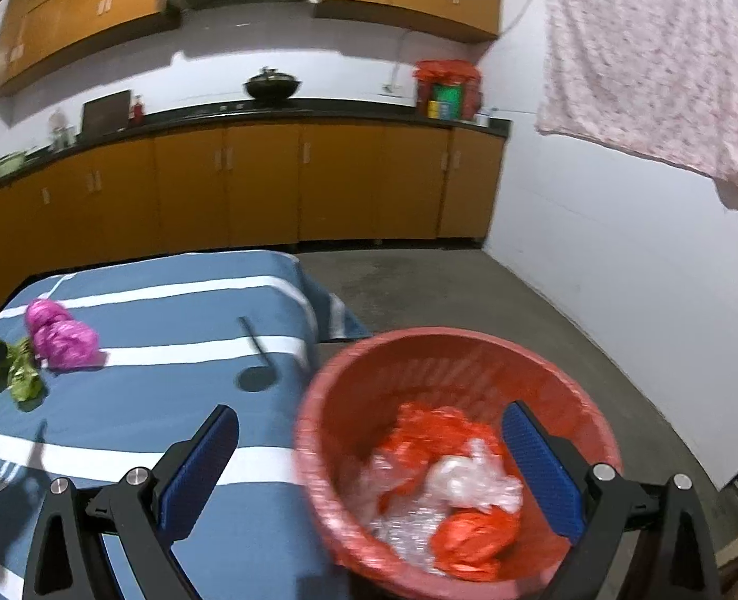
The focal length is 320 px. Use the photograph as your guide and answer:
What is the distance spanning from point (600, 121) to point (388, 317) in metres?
1.27

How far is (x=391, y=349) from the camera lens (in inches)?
12.28

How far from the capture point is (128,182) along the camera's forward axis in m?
1.22

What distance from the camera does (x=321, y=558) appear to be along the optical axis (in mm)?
137

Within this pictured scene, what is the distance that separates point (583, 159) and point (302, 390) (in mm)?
1517

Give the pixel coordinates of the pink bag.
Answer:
[62, 338]

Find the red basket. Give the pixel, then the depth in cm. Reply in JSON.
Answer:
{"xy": [583, 398], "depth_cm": 25.9}

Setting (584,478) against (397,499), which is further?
(397,499)

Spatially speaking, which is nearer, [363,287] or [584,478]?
[584,478]

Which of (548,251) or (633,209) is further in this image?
(548,251)

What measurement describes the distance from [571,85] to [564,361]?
4.158 ft

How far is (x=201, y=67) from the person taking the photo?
1411mm

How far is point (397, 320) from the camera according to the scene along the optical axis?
4.112 ft

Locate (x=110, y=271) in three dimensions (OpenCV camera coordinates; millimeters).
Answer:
(-421, -51, 404)

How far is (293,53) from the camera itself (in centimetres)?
154.4

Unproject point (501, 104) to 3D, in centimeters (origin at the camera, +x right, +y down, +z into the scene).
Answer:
(79.3, -120.0, 160.3)

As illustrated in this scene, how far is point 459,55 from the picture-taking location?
1757mm

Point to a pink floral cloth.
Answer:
(656, 67)

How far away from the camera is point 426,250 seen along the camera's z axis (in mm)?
1907

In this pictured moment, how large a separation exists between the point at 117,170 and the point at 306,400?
169.4 centimetres
